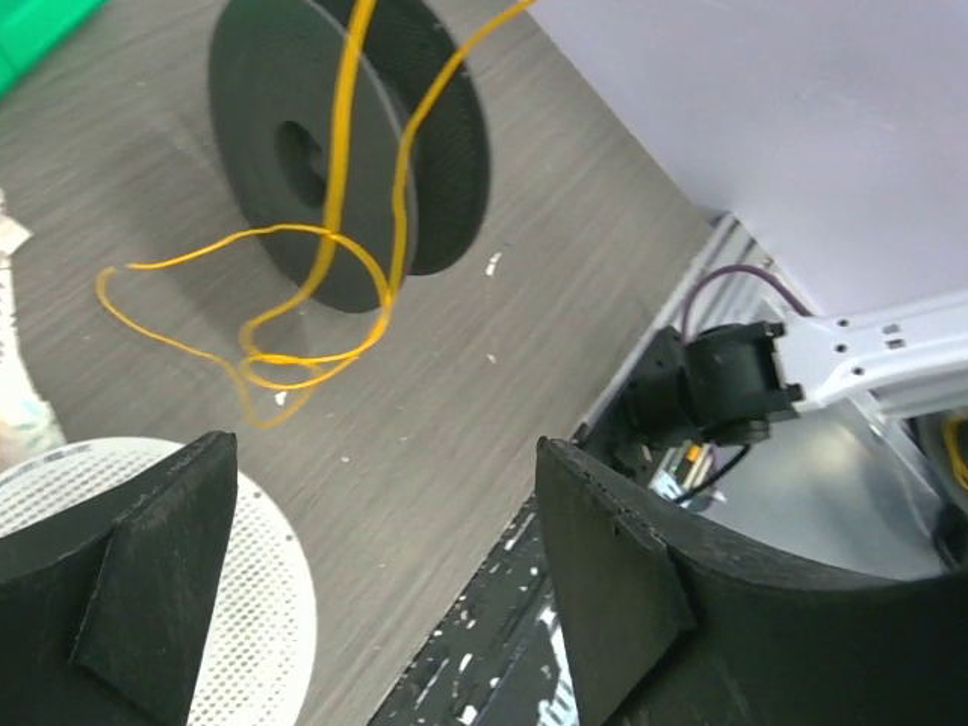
The distance separating the spool near (280, 37) from the fingertips is 0.29 m.
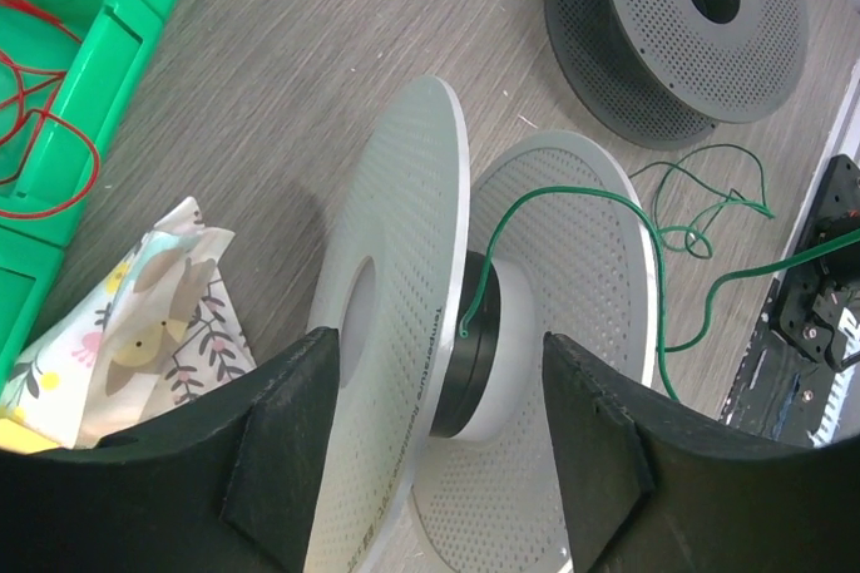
The distance separating the grey spool near (678, 43) from the fingertips is 0.31 m.
